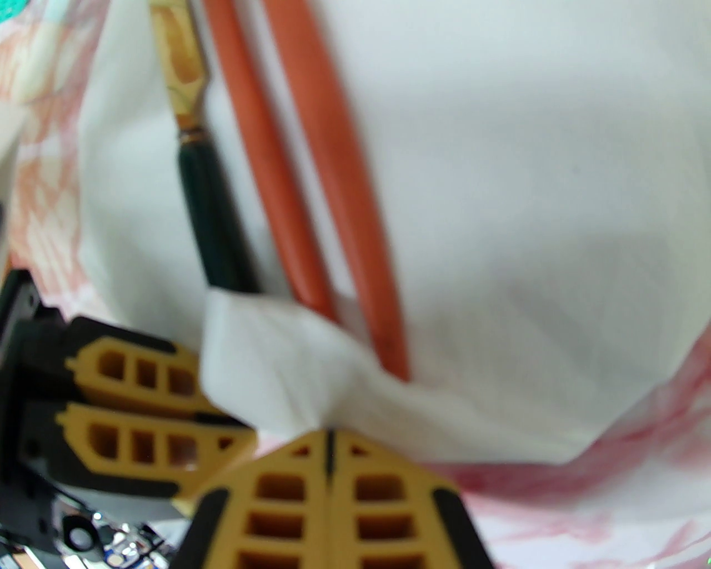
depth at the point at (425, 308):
7.1 centimeters
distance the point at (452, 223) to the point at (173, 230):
8.3 centimeters
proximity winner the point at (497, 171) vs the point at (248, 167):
the point at (497, 171)
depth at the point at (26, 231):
26.5 centimeters
